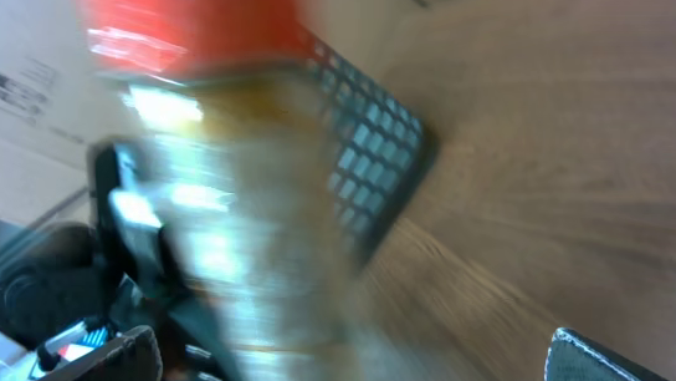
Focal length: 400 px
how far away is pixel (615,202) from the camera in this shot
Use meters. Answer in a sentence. Seen from the camera, pixel (615,202) lies at a depth of 0.310 m.
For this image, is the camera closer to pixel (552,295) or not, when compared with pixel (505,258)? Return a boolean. true
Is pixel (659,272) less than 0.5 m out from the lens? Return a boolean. true
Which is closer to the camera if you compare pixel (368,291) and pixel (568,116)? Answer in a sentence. Pixel (368,291) and pixel (568,116) differ in depth, and the closer of them is pixel (568,116).
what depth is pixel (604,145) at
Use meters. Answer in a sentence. Measured from the camera, pixel (604,145) is 0.339 m away.
